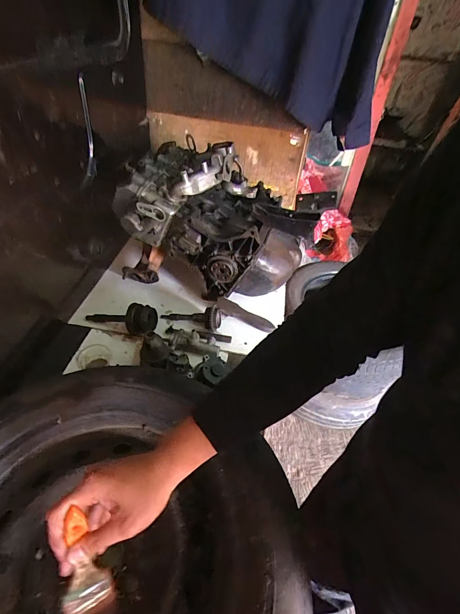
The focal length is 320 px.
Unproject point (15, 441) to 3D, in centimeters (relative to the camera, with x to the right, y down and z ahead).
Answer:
(-30.5, 19.1, 45.9)

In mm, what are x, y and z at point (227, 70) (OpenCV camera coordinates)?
(-8, -733, 1004)

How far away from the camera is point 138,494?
0.34m

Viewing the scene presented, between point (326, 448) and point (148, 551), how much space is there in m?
1.07

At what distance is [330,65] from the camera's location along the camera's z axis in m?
0.86

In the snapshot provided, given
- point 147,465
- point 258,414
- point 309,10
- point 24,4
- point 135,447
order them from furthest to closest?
point 309,10 > point 24,4 > point 135,447 > point 258,414 > point 147,465

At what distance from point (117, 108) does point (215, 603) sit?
1.22 metres

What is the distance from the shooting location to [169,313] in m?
0.90

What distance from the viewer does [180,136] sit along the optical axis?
3.407 ft

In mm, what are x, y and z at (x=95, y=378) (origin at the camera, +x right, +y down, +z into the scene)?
(-223, 118, 536)

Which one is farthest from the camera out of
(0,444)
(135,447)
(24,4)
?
(24,4)

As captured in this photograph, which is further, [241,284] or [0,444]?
[241,284]

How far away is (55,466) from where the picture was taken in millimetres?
487

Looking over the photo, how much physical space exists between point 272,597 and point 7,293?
33.74 inches

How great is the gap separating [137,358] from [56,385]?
0.938 feet

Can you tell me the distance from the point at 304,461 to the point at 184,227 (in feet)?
3.41

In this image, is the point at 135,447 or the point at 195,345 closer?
the point at 135,447

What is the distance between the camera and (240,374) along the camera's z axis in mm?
415

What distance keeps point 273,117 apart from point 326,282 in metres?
0.68

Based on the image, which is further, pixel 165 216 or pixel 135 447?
pixel 165 216

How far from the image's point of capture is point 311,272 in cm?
135.0

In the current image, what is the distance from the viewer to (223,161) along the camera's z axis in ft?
2.60

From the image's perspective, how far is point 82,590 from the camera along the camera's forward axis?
1.144 feet
